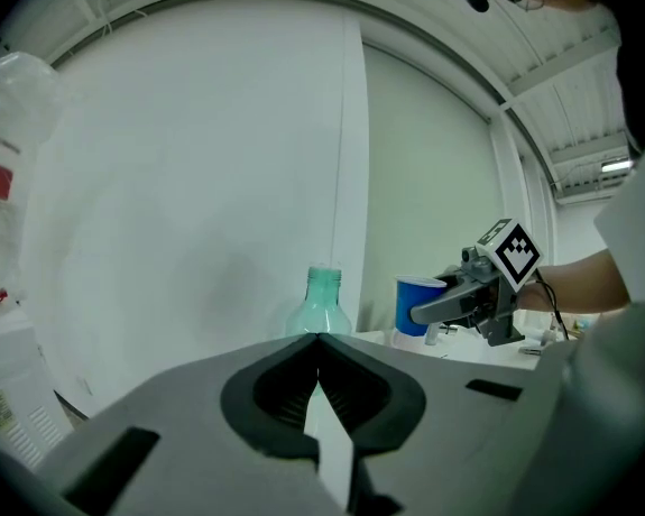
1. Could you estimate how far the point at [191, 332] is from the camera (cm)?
35.1 cm
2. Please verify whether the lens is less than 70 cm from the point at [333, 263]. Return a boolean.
true
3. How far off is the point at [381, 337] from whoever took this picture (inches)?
18.0 in
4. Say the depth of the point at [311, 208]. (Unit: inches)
16.6 in
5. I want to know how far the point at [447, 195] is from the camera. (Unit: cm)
77.2 cm
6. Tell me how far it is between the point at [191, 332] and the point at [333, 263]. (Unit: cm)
41.9 cm
